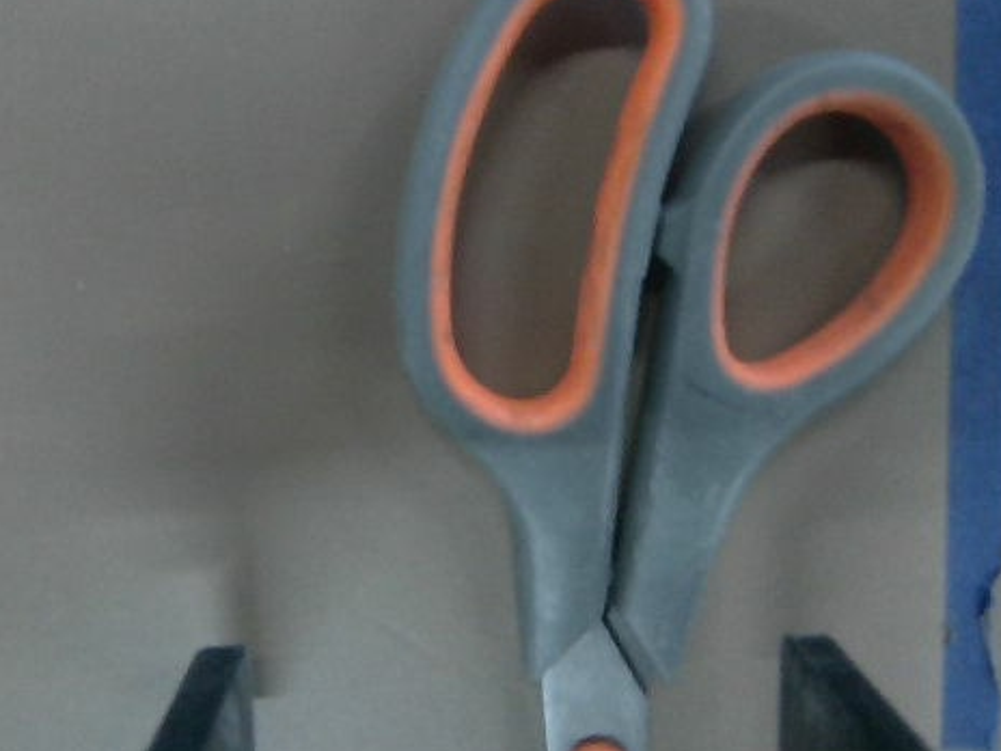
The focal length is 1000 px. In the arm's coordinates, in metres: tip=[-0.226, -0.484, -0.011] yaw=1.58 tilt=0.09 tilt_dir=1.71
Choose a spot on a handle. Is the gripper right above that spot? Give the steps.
Handle: pixel (553, 445)
Spot straight below the gripper: (510, 678)
Offset right in the picture ≈ 0.003 m
Offset up in the picture ≈ 0.042 m
Picture right, in the arm's axes = (cos(yaw), sin(yaw)) = (cos(1.58), sin(1.58)) = (-0.009, 1.000)
Picture up, in the arm's axes = (-sin(yaw), cos(yaw)) = (-1.000, -0.009)
Move = offset right × picture right + offset up × picture up = 0.003 × (-0.009, 1.000) + 0.042 × (-1.000, -0.009) = (-0.042, 0.003) m
Target = tip + move = (-0.226, -0.484) + (-0.042, 0.003) = (-0.268, -0.481) m
Length of the move = √((-0.042)² + 0.003²) = 0.042 m
Lined up (within 0.02 m)? 0.042 ≥ 0.02, so no
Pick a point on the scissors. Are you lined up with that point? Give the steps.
Scissors: pixel (620, 478)
Spot straight below the gripper: (510, 678)
Offset right in the picture ≈ 0.014 m
Offset up in the picture ≈ 0.036 m
Picture right, in the arm's axes = (cos(yaw), sin(yaw)) = (cos(1.58), sin(1.58)) = (-0.009, 1.000)
Picture up, in the arm's axes = (-sin(yaw), cos(yaw)) = (-1.000, -0.009)
Move = offset right × picture right + offset up × picture up = 0.014 × (-0.009, 1.000) + 0.036 × (-1.000, -0.009) = (-0.036, 0.014) m
Target = tip + move = (-0.226, -0.484) + (-0.036, 0.014) = (-0.262, -0.470) m
Length of the move = √((-0.036)² + 0.014²) = 0.039 m
Lined up (within 0.02 m)? 0.039 ≥ 0.02, so no
